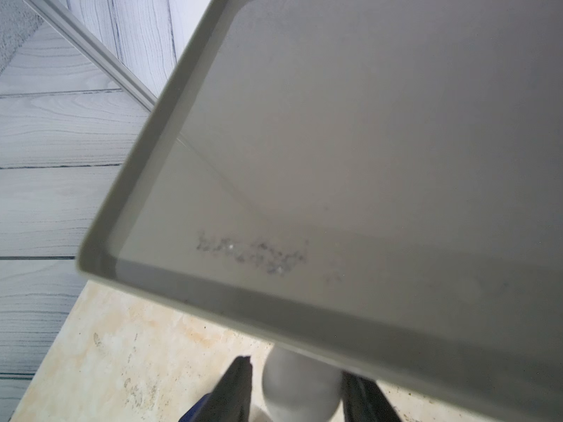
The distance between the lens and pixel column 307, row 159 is 7.2 cm.
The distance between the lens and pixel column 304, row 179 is 7.0 cm.
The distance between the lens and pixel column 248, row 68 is 10.6 cm.
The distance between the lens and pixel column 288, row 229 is 6.6 cm.
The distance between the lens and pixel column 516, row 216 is 5.0 cm.
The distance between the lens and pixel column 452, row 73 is 6.4 cm.
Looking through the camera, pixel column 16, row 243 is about 46.0 cm away.
